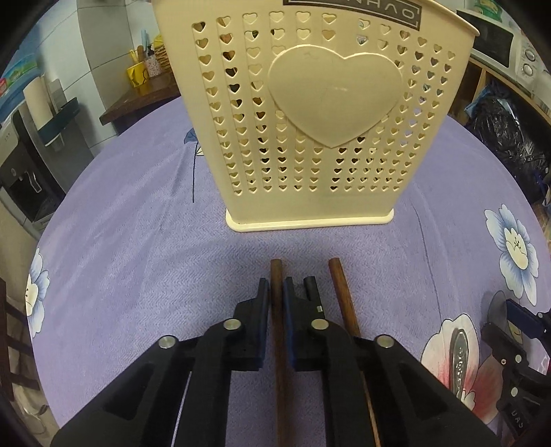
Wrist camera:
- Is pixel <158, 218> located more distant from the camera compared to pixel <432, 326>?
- Yes.
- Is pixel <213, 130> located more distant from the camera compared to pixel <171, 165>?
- No.
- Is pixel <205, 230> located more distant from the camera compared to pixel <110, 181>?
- No.
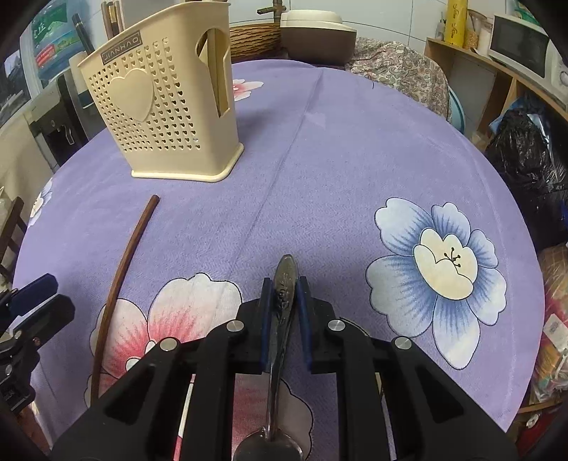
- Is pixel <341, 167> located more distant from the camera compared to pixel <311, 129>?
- No.
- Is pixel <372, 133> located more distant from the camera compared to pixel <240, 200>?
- Yes.
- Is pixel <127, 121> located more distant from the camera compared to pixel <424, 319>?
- Yes.
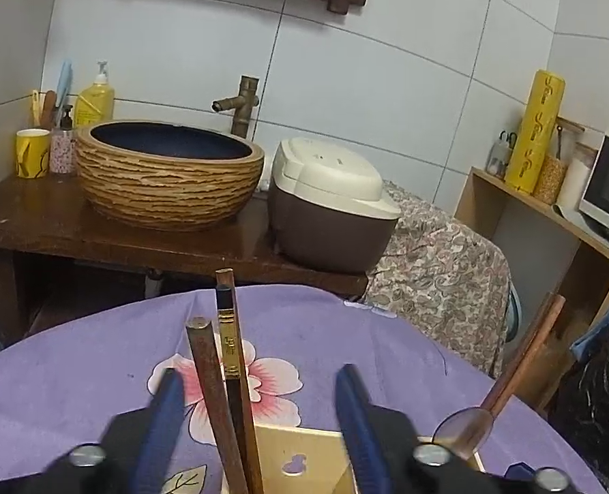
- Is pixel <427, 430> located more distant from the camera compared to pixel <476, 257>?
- No.
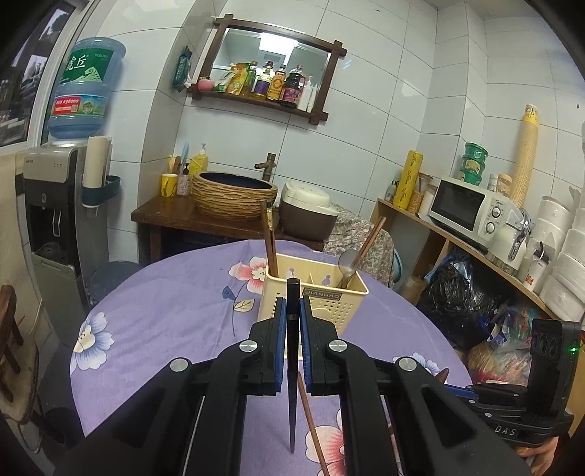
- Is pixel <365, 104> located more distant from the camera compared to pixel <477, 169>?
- Yes.
